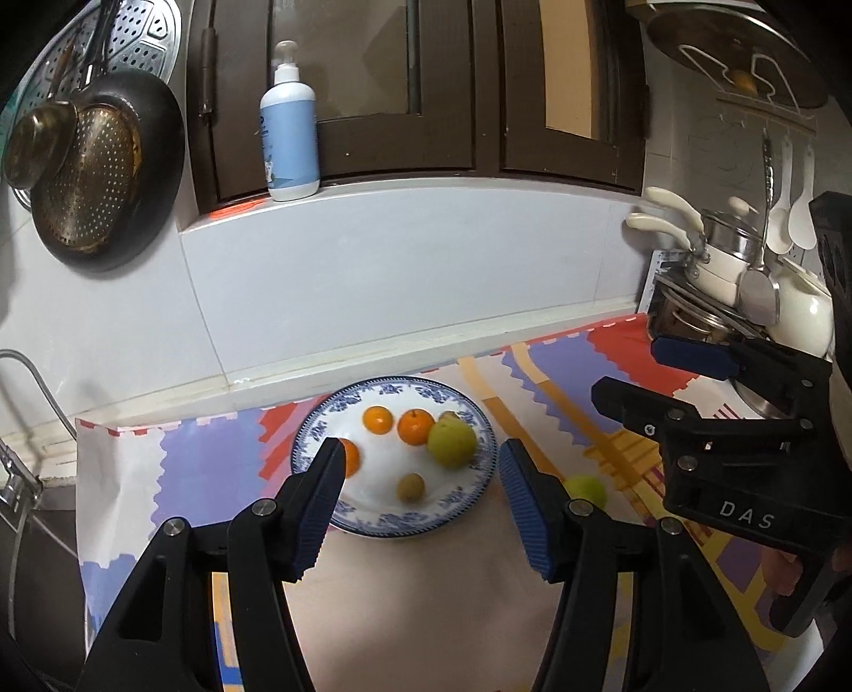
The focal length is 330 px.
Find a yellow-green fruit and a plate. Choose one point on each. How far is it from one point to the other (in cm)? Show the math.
Yellow-green fruit: pixel (451, 443), depth ≈ 30.5 cm
Plate: pixel (368, 508), depth ≈ 28.2 cm
Gap in the image plane ≈ 9.8 cm
Depth gap = 30.5 - 28.2 = 2.3 cm
Total distance = sqrt(gap in the image plane^2 + depth gap^2) = sqrt(9.8^2 + 2.3^2) = 10.1 cm
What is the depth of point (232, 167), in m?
0.290
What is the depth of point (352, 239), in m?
0.334
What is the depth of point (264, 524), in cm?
6.8
